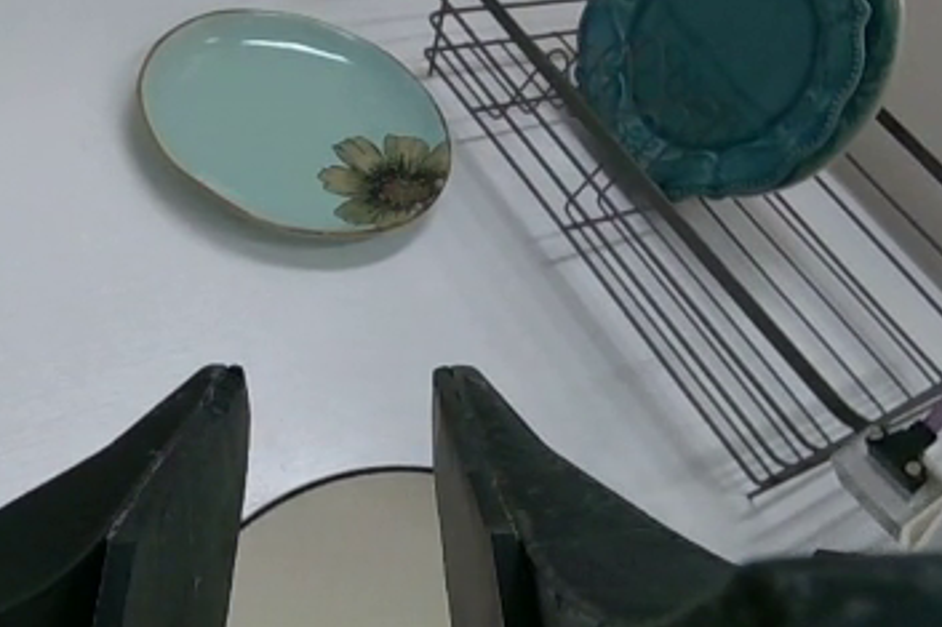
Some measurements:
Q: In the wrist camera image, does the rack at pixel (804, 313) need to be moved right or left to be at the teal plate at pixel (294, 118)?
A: left
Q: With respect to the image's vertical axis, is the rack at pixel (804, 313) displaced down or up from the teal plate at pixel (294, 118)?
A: down
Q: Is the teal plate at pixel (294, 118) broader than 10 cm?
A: yes
